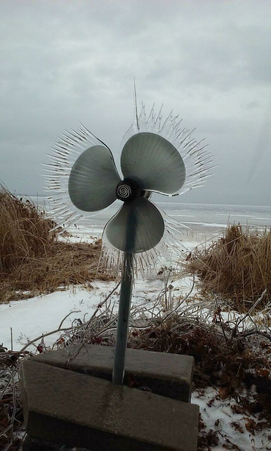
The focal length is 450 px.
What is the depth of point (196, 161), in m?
0.968
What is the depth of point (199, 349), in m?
1.556
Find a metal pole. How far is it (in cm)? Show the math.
Location: (122, 319)
Opposite edges: (117, 383), (129, 254)
Size in pixels = sqrt((129 - 117)^2 + (383 - 254)^2) = 130 px
Actual size ≈ 31.2 cm
Distance from the camera = focal length * actual size / size in pixels = 450 * 31.2 / 130 = 108.0 cm
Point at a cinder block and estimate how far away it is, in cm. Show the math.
Location: (136, 365)
Opposite edges: (32, 358), (192, 377)
Size in pixels = sqrt((192 - 32)^2 + (377 - 358)^2) = 161 px
Actual size ≈ 43.4 cm
Distance from the camera = focal length * actual size / size in pixels = 450 * 43.4 / 161 = 121.3 cm
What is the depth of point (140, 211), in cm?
98.4
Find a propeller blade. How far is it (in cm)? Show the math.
Location: (93, 179)
Opposite edges: (87, 211), (100, 145)
Size in pixels = sqrt((100 - 87)^2 + (211 - 145)^2) = 67 px
Actual size ≈ 15.0 cm
Distance from the camera = focal length * actual size / size in pixels = 450 * 15.0 / 67 = 100.7 cm
